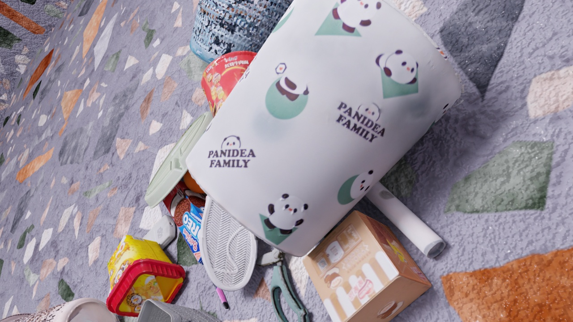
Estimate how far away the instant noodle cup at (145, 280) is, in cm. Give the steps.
Opposite edges: (129, 235), (129, 316)
True span ≈ 15.0 cm
Span in pixels = 316 - 235 = 81 px
Focal length ≈ 410 px
Distance from the camera = focal length · true span / span in pixels = 410 · 15.0 / 81 = 75.9 cm
